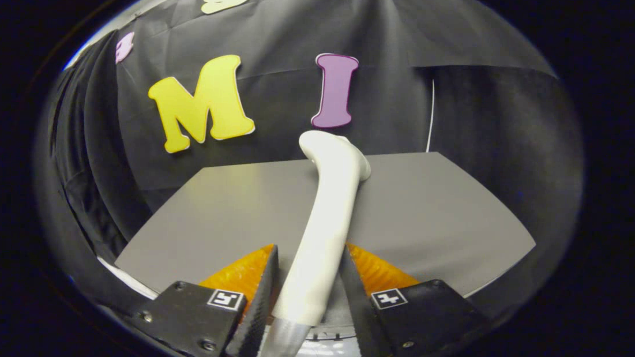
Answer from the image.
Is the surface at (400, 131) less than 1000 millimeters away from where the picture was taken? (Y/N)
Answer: Y
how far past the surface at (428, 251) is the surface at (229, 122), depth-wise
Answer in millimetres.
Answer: 393 millimeters
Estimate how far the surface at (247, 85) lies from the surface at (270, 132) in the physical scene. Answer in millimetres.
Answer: 194 millimeters
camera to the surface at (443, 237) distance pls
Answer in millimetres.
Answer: 128 millimeters
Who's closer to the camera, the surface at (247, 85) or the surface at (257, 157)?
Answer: the surface at (247, 85)
